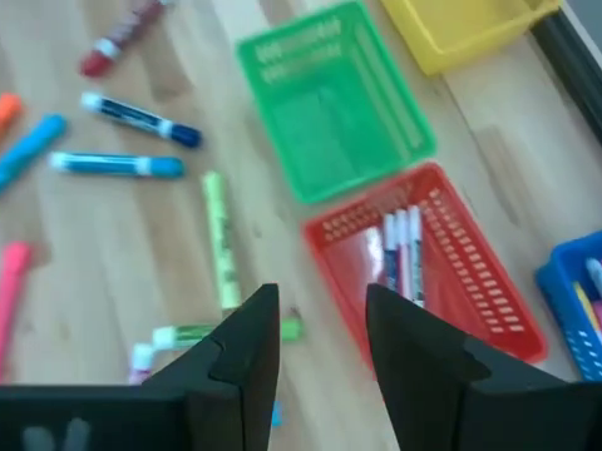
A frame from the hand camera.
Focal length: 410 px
direct distance the surface at column 551, row 18–the surface at column 146, row 115: 381mm
camera depth of the surface at column 325, row 268: 293mm
depth reading for the surface at column 23, row 178: 375mm
camera range to the surface at column 381, row 154: 366mm
the surface at column 587, row 300 vs the surface at column 532, row 31 farther: the surface at column 532, row 31
the surface at column 551, row 18 range from camera: 378mm
